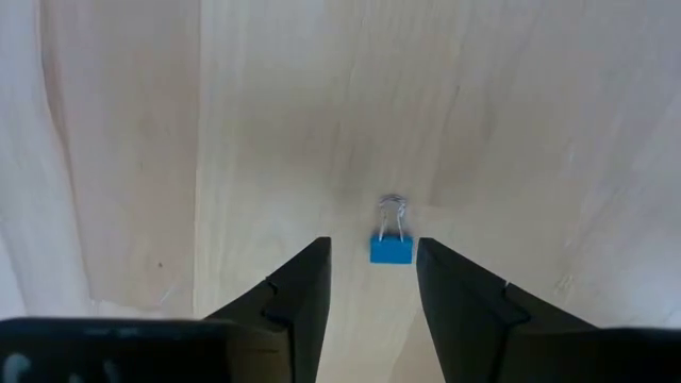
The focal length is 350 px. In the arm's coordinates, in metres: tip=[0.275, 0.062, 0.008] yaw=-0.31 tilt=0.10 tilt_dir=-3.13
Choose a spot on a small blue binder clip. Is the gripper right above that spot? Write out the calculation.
Small blue binder clip: pixel (391, 244)
Where the gripper would land: (376, 219)
Gap right in the picture ≈ 0.006 m
Gap up in the picture ≈ -0.010 m
Picture right, in the arm's axes = (cos(yaw), sin(yaw)) = (cos(-0.31), sin(-0.31)) = (0.952, -0.305)
Picture up, in the arm's axes = (-sin(yaw), cos(yaw)) = (0.305, 0.952)
Move = gap right · picture right + gap up · picture up = 0.006 · (0.952, -0.305) + (-0.010) · (0.305, 0.952) = (0.003, -0.011) m
Target = tip + move = (0.275, 0.062) + (0.003, -0.011) = (0.278, 0.051) m
Length of the move = √(0.003² + (-0.011)²) = 0.011 m
Lined up (within 0.02 m)? 0.011 < 0.02, so yes
